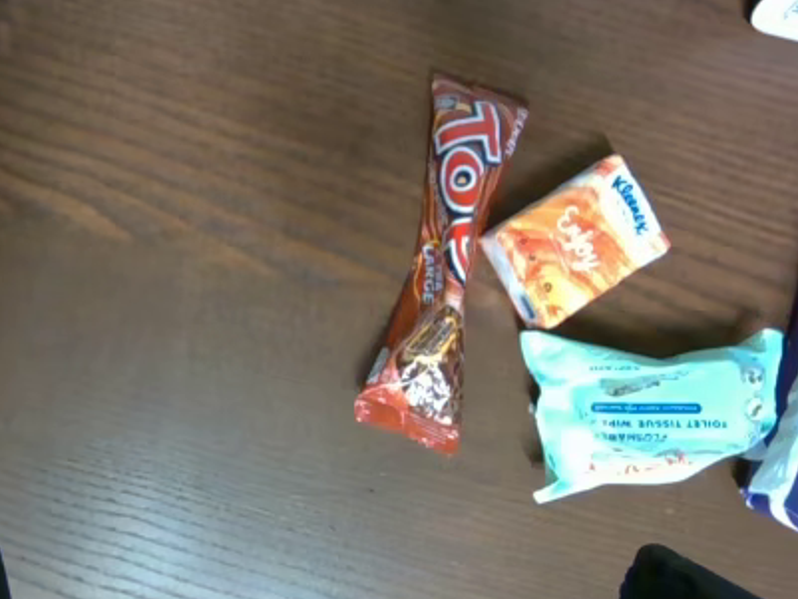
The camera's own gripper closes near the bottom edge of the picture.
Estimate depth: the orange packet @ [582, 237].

29.8 cm

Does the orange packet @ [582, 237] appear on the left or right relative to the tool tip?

right

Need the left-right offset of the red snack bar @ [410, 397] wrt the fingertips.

right 4.6 cm

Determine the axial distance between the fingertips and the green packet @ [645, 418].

17.6 cm

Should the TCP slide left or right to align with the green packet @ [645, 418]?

right

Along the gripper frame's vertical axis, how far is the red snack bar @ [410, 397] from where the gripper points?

down 7.9 cm

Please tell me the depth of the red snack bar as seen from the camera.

30.0 cm

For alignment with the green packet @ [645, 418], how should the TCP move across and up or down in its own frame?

right 15.0 cm, down 8.2 cm

